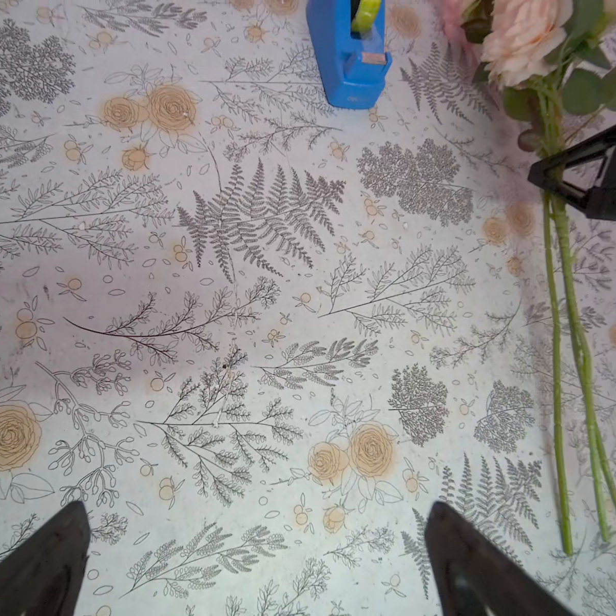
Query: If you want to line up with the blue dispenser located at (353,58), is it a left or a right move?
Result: right
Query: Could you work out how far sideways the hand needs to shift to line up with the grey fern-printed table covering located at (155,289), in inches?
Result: 3.1 in to the left
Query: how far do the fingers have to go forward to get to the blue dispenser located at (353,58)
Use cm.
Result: 29.5 cm
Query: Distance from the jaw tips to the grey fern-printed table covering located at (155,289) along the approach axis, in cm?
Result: 17.4 cm
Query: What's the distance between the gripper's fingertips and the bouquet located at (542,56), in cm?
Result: 39.1 cm
